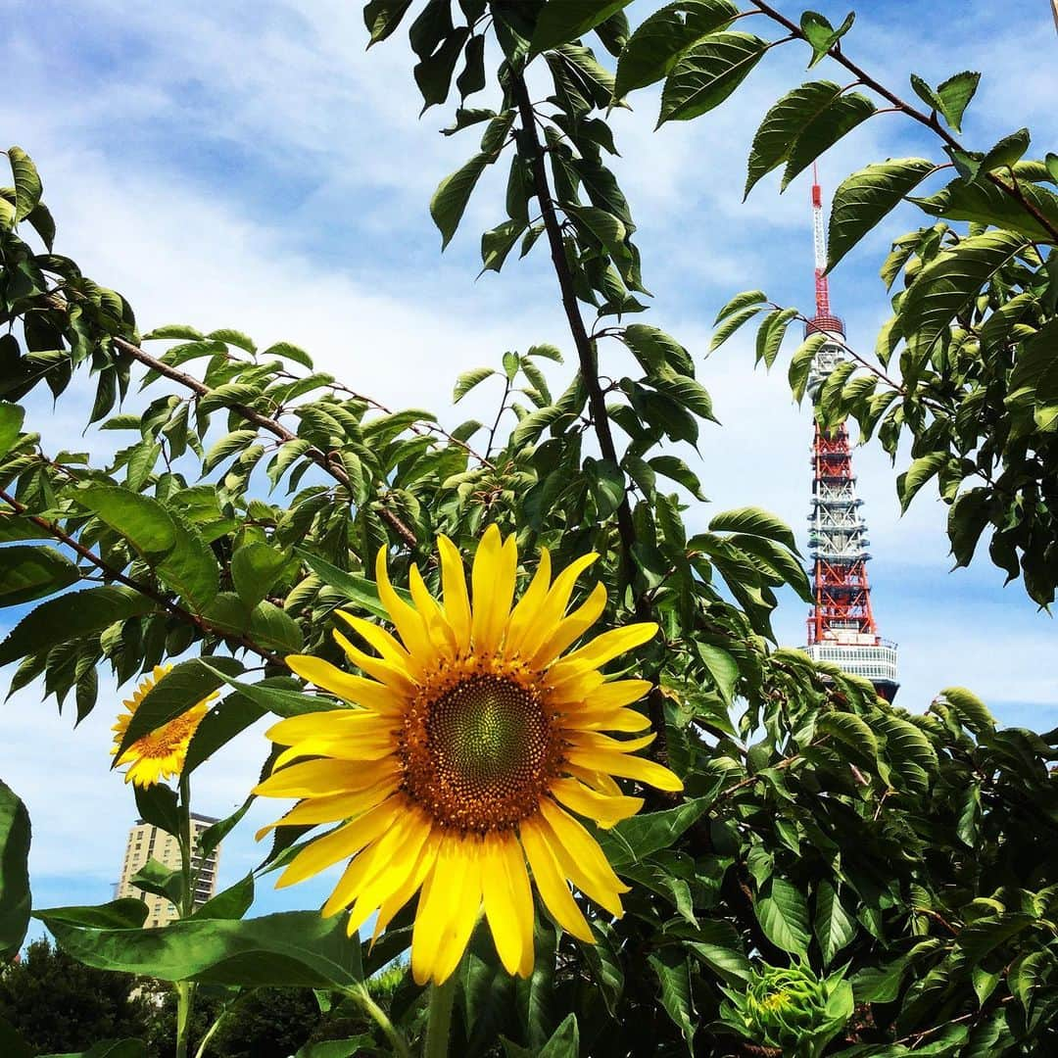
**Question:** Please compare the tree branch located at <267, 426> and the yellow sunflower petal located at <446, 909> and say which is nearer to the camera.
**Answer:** the yellow sunflower petal

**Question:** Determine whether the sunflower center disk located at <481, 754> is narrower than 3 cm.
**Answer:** nope

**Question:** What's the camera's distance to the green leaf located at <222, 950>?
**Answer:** 65.2 cm

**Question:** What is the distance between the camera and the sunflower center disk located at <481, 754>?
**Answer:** 74.5 cm

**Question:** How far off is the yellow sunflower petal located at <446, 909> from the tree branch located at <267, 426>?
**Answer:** 84.5 cm

